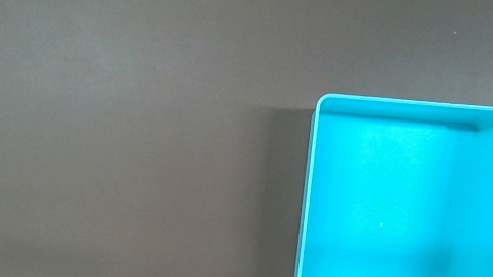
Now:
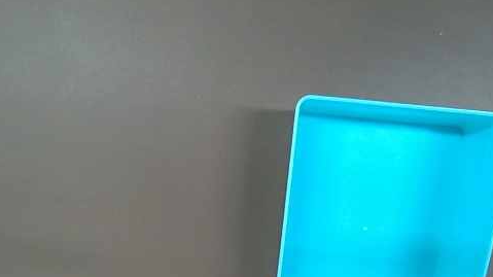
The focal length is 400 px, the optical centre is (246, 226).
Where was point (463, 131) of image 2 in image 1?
[477, 127]
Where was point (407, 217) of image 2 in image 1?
[422, 213]
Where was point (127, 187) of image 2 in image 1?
[146, 187]
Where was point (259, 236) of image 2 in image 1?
[277, 233]
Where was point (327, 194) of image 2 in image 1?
[344, 191]
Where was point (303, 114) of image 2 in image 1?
[322, 113]
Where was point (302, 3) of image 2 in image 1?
[318, 4]
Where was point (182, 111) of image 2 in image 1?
[201, 111]
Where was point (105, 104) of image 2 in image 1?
[125, 105]
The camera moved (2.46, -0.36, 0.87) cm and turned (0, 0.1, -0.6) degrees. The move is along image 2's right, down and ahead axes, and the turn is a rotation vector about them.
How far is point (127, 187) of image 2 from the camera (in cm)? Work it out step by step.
Match in image 1: (146, 187)
Lens distortion: small
Corrected for the turn = (146, 187) rotated by (0, -0.1, 0.6) degrees = (146, 186)
Shift in x = 146 - 127 = 19 px
Pixels from centre = 146 - 246 = -100 px
Depth = (focal length * move right - pixels from centre * move ahead) / shift = (400 * 2.46 - (-100) * 0.87) / 19 = (984 - (-87)) / 19 = 1071 / 19 = 56.4 cm
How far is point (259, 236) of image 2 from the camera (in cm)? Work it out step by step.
Match in image 1: (277, 233)
Lens distortion: small
Corrected for the turn = (277, 233) rotated by (0, -0.1, 0.6) degrees = (276, 233)
Shift in x = 276 - 259 = 17 px
Pixels from centre = 276 - 246 = 30 px
Depth = (focal length * move right - pixels from centre * move ahead) / shift = (400 * 2.46 - 30 * 0.87) / 17 = (984 - 26.1) / 17 = 957.9 / 17 = 56.3 cm
